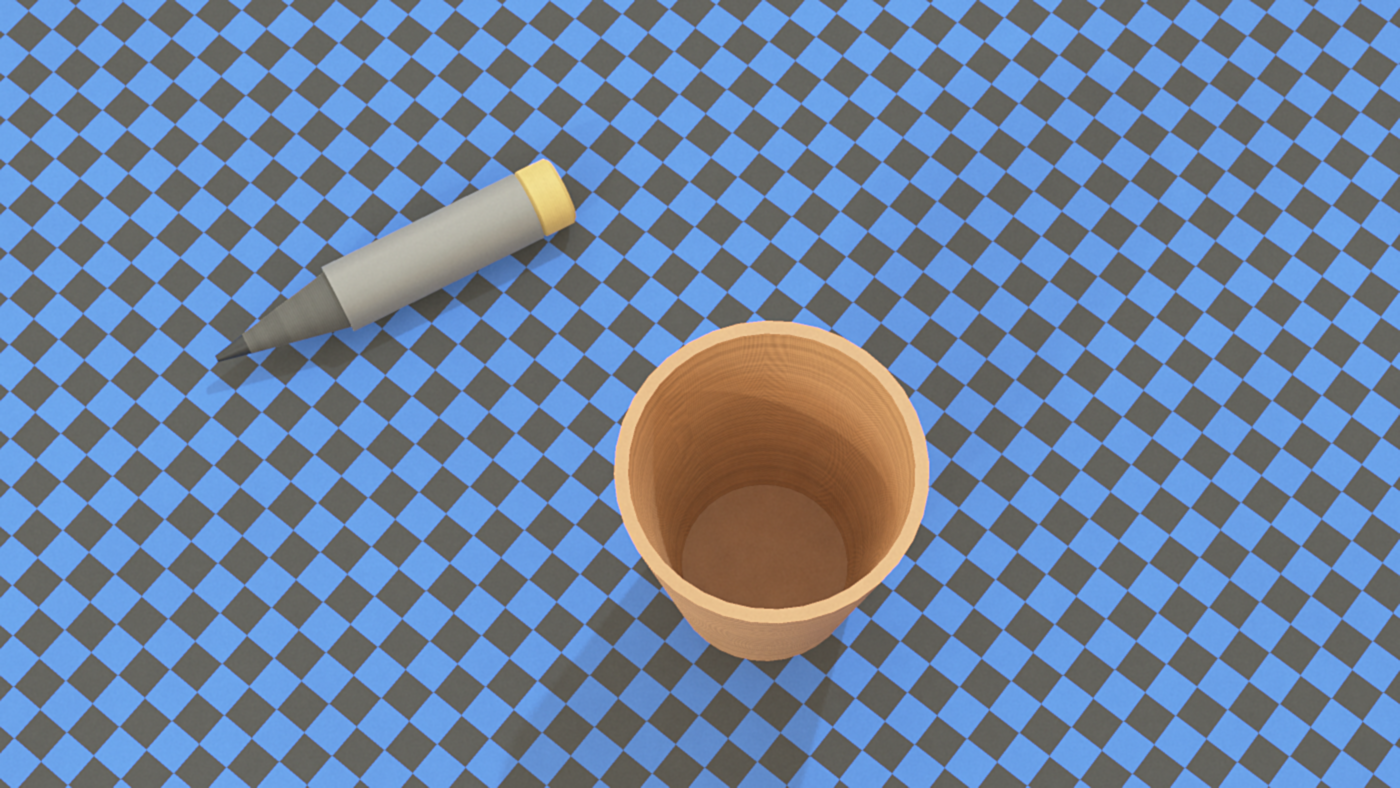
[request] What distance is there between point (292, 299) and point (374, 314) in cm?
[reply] 2.1 centimeters
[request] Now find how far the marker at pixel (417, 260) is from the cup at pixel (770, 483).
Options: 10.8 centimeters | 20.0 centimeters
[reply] 10.8 centimeters
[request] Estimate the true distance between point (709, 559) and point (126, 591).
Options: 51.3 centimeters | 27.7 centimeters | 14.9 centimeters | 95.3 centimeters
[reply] 14.9 centimeters
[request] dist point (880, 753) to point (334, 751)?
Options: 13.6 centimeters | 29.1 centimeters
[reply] 13.6 centimeters
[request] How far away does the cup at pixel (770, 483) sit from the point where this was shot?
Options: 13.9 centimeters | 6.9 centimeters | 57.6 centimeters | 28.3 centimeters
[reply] 57.6 centimeters
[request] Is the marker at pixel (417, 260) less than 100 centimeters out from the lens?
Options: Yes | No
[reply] Yes
